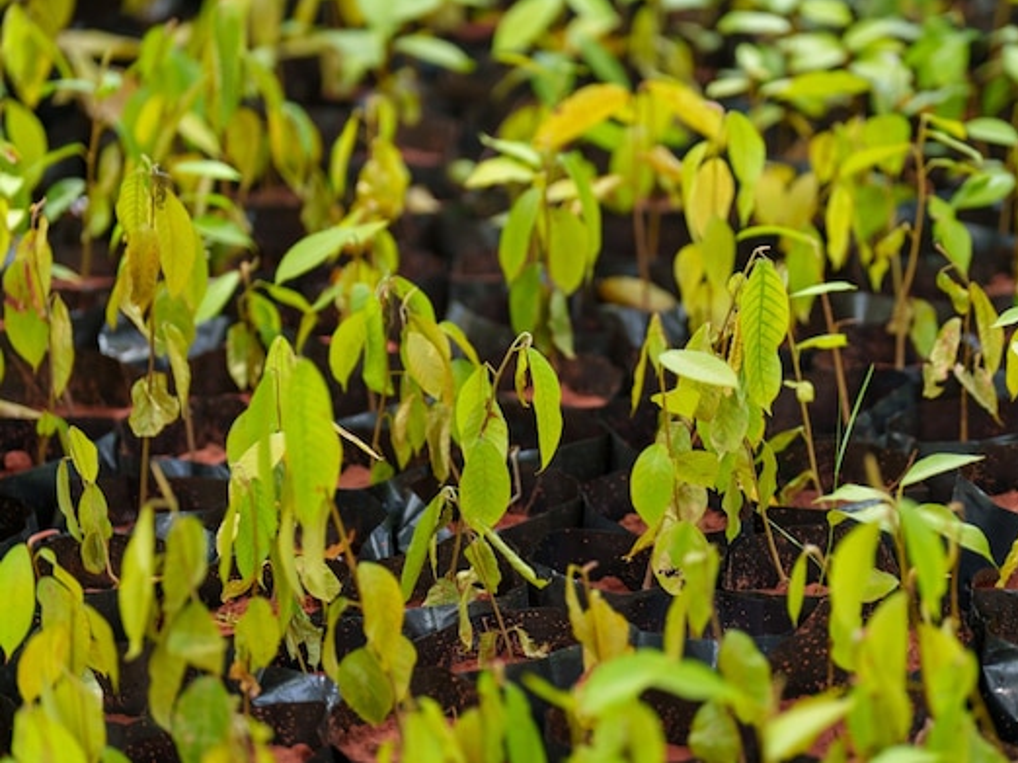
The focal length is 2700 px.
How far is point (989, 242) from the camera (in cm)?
168.1
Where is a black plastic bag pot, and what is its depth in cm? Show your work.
Position in the image: (517, 666)
Endpoints: (416, 644), (582, 654)
Size in the image = sqrt((582 - 416)**2 + (654 - 644)**2) = 166 px
Real size ~ 7.4 cm
Depth = focal length * real size / size in the image = 2700 * 7.4 / 166 = 120.4 cm
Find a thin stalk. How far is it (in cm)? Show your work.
Position in the image: (913, 248)
Endpoints: (900, 369), (923, 114)
Size in the image = sqrt((923 - 900)**2 + (369 - 114)**2) = 256 px
Real size ~ 14.3 cm
Depth = focal length * real size / size in the image = 2700 * 14.3 / 256 = 150.8 cm
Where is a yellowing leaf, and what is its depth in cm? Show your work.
Position in the image: (311, 443)
Endpoints: (303, 360), (314, 527)
Size in the image = sqrt((314 - 303)**2 + (527 - 360)**2) = 167 px
Real size ~ 6.6 cm
Depth = focal length * real size / size in the image = 2700 * 6.6 / 167 = 106.7 cm
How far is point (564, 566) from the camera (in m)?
1.282
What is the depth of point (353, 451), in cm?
140.0
